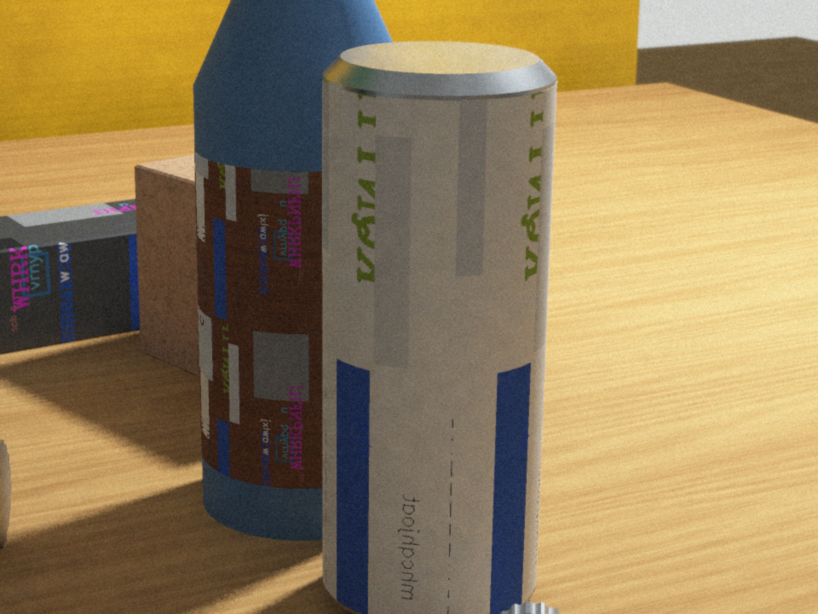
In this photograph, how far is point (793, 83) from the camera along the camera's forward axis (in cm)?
544.0

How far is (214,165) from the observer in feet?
1.42

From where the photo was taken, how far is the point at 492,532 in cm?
39.5

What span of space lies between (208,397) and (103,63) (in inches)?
22.44

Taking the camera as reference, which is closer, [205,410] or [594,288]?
[205,410]

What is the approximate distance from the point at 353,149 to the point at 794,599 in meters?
0.16

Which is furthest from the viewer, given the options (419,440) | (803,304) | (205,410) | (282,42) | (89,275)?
(803,304)

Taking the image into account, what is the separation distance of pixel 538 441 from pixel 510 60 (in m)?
0.09

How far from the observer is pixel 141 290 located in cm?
58.6

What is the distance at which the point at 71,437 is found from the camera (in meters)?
0.52

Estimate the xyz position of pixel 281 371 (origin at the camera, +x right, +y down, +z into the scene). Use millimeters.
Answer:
(-33, 17, 438)

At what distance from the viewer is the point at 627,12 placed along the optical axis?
115.3cm

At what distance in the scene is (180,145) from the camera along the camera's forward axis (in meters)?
0.92

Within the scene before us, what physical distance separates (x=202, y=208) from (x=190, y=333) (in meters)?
0.14

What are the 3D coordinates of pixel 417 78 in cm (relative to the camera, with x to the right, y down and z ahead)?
(0.2, -4.9, 36.3)

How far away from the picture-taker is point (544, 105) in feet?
1.23

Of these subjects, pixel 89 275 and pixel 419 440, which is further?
pixel 89 275

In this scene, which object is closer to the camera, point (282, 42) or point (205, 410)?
point (282, 42)

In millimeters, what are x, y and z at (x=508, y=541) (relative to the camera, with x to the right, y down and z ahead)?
(23, 55, 399)

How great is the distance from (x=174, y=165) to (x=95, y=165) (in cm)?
30.6

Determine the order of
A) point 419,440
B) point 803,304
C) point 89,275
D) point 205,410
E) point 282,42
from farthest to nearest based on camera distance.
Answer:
point 803,304 → point 89,275 → point 205,410 → point 282,42 → point 419,440

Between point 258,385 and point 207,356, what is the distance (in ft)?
0.06

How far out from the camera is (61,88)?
979 millimetres
